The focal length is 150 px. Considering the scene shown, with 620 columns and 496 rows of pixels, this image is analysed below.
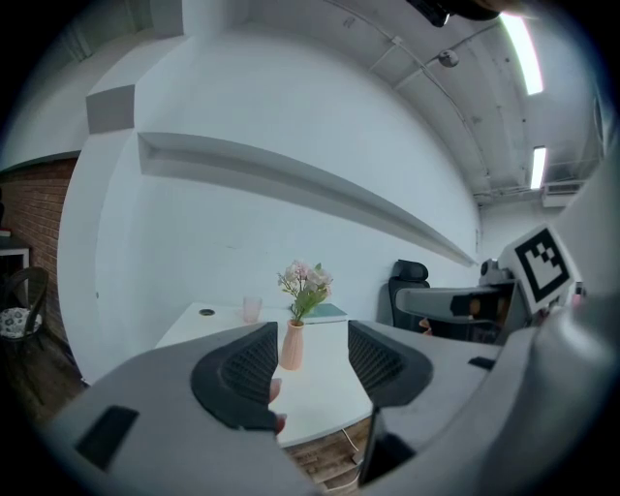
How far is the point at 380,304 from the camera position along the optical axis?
3.413 ft

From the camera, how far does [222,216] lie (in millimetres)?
636

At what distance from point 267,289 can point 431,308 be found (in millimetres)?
712

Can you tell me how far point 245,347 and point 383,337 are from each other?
81mm

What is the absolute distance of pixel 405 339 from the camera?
6.9 centimetres

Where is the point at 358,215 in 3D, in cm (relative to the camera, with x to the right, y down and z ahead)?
(32.4, -22.0, 95.6)

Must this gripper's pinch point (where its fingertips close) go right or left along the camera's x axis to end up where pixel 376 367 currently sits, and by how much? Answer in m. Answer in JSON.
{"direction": "right", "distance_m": 0.031}

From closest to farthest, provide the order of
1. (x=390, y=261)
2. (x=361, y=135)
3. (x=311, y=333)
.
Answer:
1. (x=311, y=333)
2. (x=361, y=135)
3. (x=390, y=261)

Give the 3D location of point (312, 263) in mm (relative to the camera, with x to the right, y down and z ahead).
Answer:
(6, 86, 818)

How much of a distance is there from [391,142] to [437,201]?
802 mm

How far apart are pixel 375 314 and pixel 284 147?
1.238 metres

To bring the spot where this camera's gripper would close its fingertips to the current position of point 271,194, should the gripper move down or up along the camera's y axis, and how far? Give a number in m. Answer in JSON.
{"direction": "up", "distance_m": 0.337}

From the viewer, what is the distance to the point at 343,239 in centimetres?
90.3

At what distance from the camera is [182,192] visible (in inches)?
21.81

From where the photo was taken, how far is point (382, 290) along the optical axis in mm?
1046

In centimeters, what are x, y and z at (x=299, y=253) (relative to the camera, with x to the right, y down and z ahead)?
(-6.2, 3.0, 79.0)

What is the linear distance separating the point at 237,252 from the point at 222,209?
8.81 inches

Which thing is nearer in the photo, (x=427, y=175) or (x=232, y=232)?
(x=232, y=232)

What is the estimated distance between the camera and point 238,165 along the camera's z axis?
0.660 metres

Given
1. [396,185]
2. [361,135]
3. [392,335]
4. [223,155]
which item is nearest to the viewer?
[392,335]

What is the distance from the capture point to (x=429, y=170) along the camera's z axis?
1.163 meters

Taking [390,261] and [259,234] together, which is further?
[390,261]

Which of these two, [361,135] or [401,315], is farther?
[401,315]

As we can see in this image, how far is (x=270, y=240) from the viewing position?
0.730m

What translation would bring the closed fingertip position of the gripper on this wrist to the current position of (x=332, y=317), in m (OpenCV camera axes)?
(0.096, 0.285, 0.557)

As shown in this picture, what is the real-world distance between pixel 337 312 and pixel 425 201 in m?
1.209

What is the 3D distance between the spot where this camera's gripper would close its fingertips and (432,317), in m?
0.114
